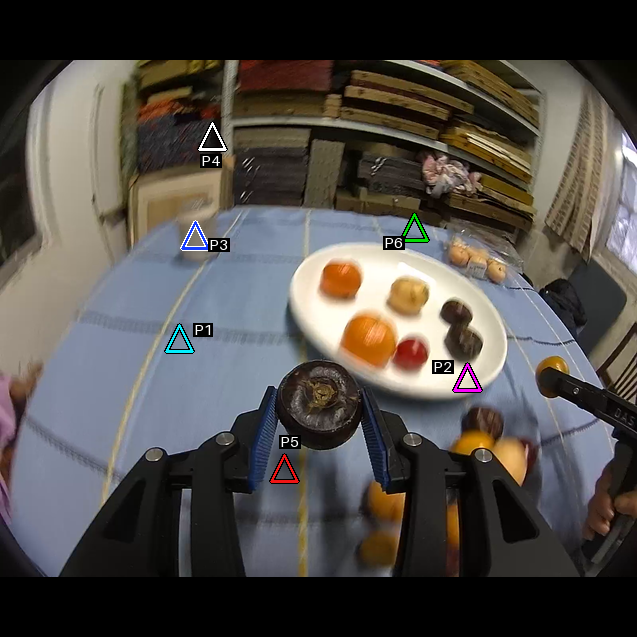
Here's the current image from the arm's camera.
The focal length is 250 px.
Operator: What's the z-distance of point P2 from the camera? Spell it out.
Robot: Two hundred ten millimetres
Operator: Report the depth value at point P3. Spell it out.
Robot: Three hundred seven millimetres
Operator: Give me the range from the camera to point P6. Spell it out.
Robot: Five hundred thirty-nine millimetres
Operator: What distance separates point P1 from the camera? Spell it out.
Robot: Two hundred twenty-seven millimetres
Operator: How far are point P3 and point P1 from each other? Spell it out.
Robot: One hundred seventy-two millimetres
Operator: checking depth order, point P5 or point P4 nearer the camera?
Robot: Point P5
